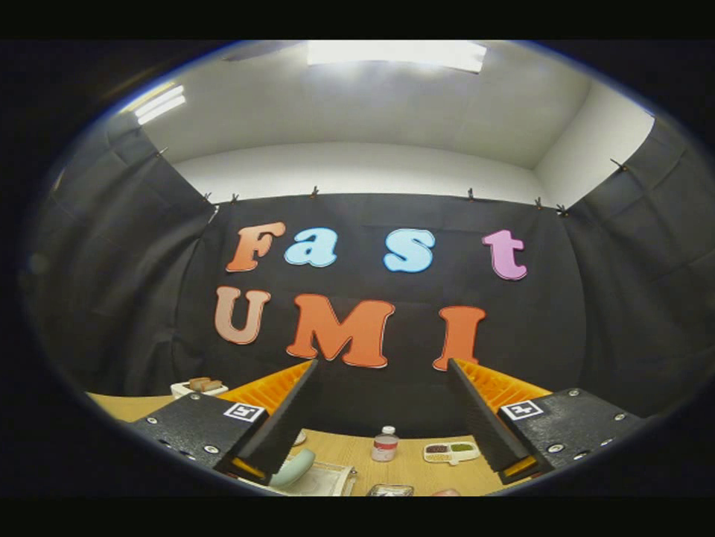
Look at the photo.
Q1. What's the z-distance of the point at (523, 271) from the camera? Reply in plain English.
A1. Approximately 27.0 inches.

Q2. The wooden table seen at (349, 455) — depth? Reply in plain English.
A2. It's 16.4 inches away.

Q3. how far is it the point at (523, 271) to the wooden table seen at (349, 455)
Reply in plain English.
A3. Around 32.3 inches, point to point.

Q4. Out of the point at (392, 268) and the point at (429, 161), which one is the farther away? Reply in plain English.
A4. I'd go with the point at (429, 161).

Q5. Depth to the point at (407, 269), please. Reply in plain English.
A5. 30.0 inches from the camera.

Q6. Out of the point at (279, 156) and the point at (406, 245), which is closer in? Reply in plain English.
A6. I'd say the point at (406, 245).

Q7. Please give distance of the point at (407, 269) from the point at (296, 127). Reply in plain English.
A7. I get 59.6 inches.

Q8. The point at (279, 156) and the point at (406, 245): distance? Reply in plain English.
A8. I get 53.8 inches.

